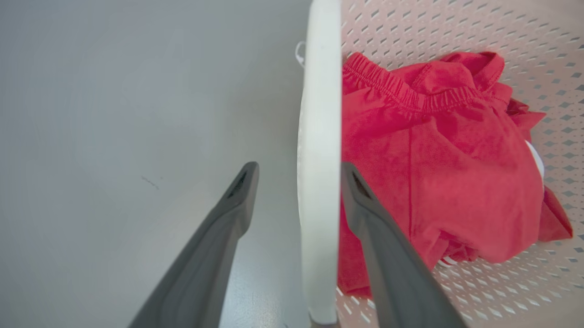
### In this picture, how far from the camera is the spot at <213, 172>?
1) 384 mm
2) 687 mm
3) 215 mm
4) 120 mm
3)

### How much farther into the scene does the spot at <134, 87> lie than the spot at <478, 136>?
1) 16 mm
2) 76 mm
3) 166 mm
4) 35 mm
2)

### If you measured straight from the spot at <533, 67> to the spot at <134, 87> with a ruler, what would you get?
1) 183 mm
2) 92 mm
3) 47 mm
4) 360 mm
4)

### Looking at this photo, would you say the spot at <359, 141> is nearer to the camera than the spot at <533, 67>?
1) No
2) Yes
2)

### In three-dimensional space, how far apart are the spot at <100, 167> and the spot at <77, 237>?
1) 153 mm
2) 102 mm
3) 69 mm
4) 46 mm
3)

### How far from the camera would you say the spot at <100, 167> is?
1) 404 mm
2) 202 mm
2)

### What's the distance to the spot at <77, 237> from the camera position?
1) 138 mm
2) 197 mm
2)

